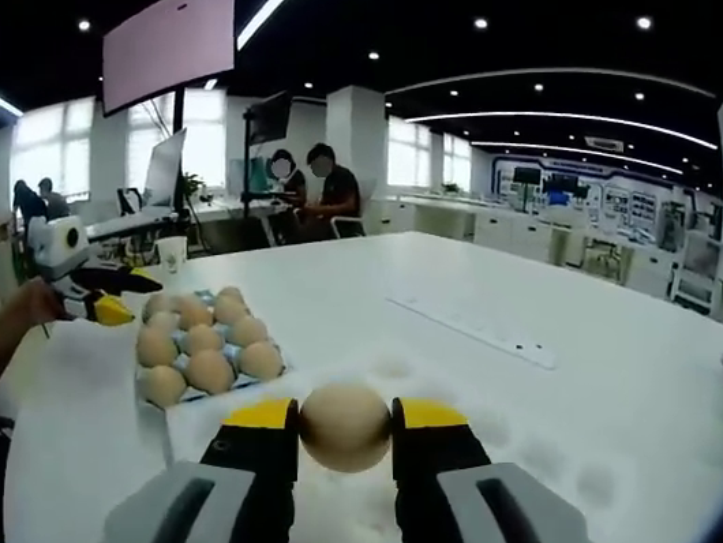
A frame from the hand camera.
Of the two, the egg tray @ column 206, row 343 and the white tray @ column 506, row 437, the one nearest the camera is the white tray.
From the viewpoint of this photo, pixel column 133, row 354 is 263 mm away.
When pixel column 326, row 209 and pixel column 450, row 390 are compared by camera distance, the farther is pixel column 326, row 209.
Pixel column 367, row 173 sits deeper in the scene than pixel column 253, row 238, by 2197 mm.
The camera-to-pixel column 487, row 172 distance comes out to 6070 mm.
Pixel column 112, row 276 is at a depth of 262 mm.
